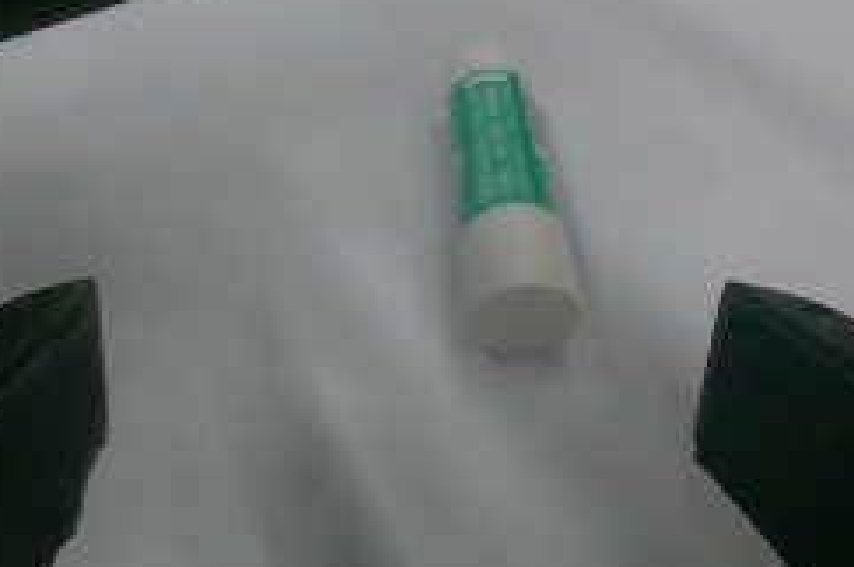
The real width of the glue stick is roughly 22 mm.
